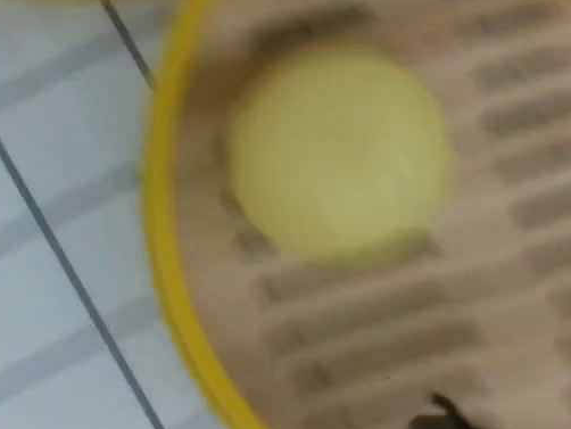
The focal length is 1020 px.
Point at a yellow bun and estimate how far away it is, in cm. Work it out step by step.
Pixel: (338, 142)
Opposite edges: (330, 46), (349, 254)
Span in the image = √((349 − 330)² + (254 − 46)²) = 209 px
Actual span ≈ 5.2 cm
Depth = focal length × actual span / span in the image = 1020 × 5.2 / 209 = 25.4 cm
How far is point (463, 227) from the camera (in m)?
0.270
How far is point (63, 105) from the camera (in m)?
0.297
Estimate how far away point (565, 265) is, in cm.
26.9
